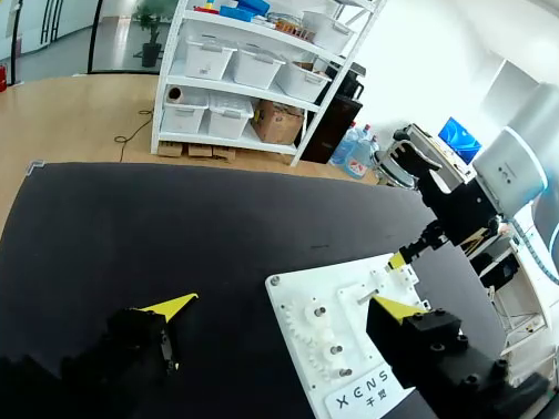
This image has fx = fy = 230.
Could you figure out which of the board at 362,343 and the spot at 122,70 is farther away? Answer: The spot at 122,70.
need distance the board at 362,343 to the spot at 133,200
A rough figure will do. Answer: Roughly 0.4 m.
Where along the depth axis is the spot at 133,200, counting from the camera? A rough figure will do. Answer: Roughly 0.3 m.
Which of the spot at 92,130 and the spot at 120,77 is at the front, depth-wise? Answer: The spot at 92,130.
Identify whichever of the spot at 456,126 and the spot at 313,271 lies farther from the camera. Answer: The spot at 456,126.
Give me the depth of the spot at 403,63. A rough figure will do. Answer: Roughly 1.8 m.
